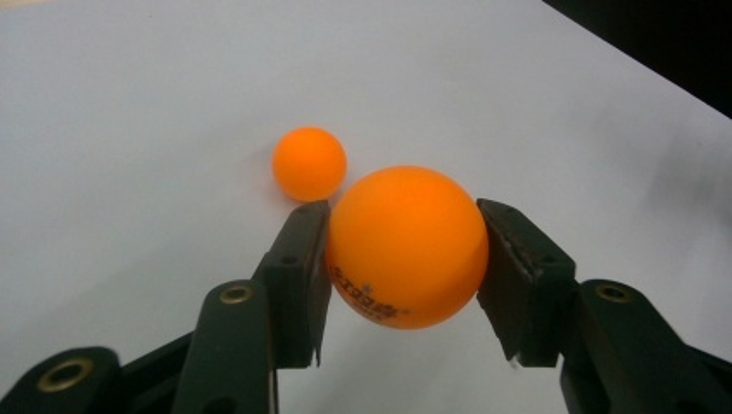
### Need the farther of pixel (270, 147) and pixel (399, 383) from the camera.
Pixel (270, 147)

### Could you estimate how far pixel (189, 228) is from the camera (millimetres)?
About 187 mm

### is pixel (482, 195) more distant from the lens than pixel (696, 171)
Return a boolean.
False

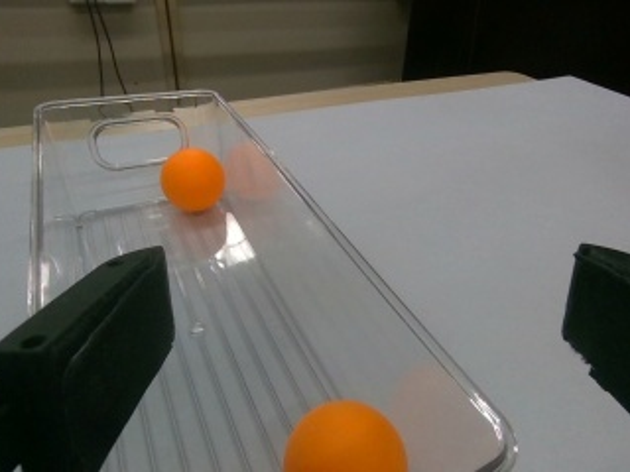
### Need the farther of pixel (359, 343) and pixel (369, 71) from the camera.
Pixel (369, 71)

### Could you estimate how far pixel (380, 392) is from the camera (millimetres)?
About 175 mm

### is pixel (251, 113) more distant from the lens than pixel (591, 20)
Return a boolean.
False

